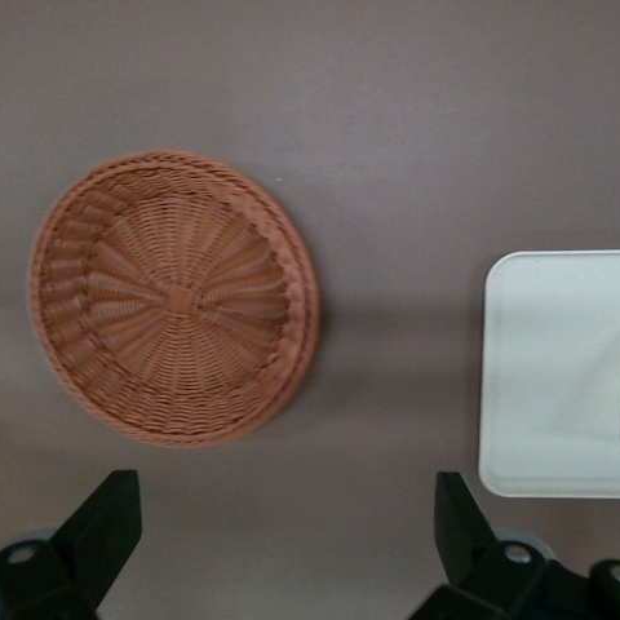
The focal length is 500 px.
> If this photo were cropped to just its left half, would most of the tray at (565, 310) survive the crop?
a. yes
b. no
b
> Would the basket at (175, 296) have to move rightward in the picture to reach its centre?
a. no
b. yes
b
